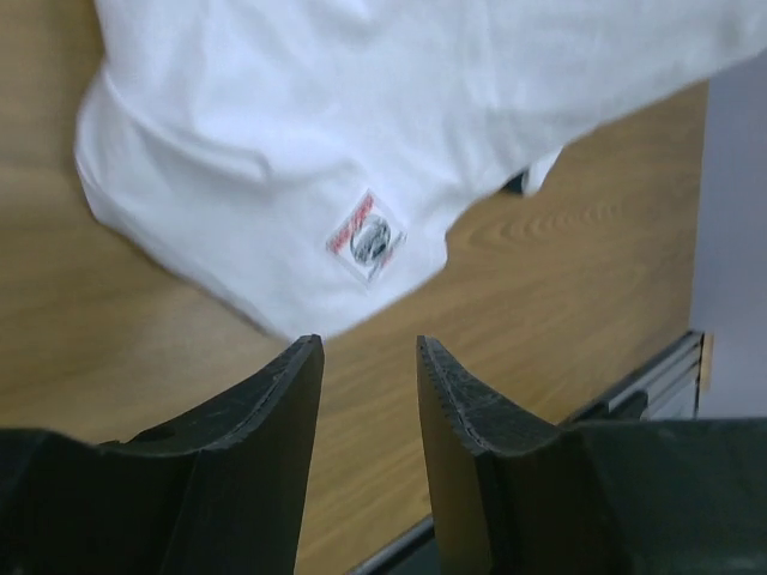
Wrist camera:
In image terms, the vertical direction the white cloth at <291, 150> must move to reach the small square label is down.
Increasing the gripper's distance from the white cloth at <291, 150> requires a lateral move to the right.
